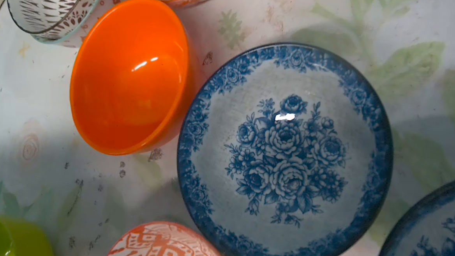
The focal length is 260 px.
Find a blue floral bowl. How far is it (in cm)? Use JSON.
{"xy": [286, 152], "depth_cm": 18.4}
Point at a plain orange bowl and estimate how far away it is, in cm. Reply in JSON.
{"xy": [133, 79], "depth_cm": 23.6}
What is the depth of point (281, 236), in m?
0.162
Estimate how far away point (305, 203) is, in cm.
17.2
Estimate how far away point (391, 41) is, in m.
0.178
